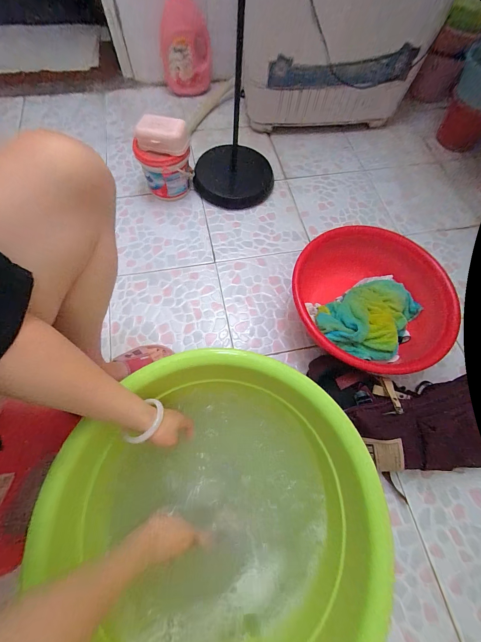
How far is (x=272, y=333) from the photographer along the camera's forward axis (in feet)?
2.336

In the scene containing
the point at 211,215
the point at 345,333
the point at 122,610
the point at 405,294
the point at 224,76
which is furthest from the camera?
the point at 224,76

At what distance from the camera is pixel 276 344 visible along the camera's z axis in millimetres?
703

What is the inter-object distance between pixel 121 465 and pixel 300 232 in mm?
747

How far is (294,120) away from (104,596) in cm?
136.1

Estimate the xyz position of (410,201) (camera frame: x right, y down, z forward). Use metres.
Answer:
(0.552, -0.387, 0.886)

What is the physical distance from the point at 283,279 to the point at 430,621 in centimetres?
74.5

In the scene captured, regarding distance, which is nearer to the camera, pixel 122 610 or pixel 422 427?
pixel 122 610

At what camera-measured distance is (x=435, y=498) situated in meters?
0.570

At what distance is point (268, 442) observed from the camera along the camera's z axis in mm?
529

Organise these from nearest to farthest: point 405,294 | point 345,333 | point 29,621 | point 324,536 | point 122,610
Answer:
point 29,621, point 122,610, point 324,536, point 345,333, point 405,294

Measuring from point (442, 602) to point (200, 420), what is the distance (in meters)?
0.552

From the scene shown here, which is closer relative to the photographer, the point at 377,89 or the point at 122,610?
the point at 122,610

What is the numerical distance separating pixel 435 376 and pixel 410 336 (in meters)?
0.108

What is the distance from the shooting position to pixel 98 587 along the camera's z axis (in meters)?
0.329

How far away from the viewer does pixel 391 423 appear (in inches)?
20.46

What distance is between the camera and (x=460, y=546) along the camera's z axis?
53.4 cm

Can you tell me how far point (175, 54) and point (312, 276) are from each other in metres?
0.916

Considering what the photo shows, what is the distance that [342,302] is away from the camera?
2.145 ft

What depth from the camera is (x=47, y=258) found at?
330mm

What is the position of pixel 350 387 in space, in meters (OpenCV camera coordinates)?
(0.233, 0.142, 0.579)

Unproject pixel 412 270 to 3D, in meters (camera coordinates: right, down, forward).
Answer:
(0.431, -0.126, 0.686)

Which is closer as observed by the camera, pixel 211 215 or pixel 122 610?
pixel 122 610
